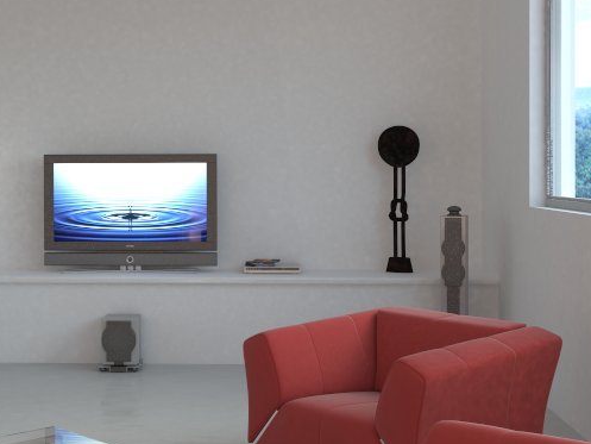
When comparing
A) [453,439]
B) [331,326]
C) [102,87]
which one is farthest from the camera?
[102,87]

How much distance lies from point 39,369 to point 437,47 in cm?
394

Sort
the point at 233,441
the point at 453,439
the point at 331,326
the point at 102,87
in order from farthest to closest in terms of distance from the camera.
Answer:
the point at 102,87
the point at 233,441
the point at 331,326
the point at 453,439

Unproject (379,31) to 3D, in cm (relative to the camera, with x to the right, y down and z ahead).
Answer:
(66, -151, 839)

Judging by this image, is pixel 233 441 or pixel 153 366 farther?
pixel 153 366

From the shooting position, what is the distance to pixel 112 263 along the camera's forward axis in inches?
322

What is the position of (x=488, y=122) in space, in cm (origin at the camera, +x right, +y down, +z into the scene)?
(146, -77, 819)

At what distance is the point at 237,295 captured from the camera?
25.8ft

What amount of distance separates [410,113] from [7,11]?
10.9ft

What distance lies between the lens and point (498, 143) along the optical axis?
784cm

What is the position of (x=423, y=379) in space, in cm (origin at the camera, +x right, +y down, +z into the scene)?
(50, 62, 426)

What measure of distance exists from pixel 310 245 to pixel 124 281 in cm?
157

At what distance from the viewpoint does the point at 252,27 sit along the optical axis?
835 centimetres

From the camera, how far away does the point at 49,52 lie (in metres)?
8.31

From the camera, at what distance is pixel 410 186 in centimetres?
845

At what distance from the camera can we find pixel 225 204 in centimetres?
841

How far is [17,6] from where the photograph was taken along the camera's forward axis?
8280 millimetres

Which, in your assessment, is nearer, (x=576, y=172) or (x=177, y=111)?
(x=576, y=172)

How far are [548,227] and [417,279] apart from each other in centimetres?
151

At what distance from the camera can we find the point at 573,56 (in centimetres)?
641

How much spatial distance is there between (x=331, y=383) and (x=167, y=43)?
408 cm

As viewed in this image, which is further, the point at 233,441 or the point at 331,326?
the point at 233,441

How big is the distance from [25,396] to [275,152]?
288cm
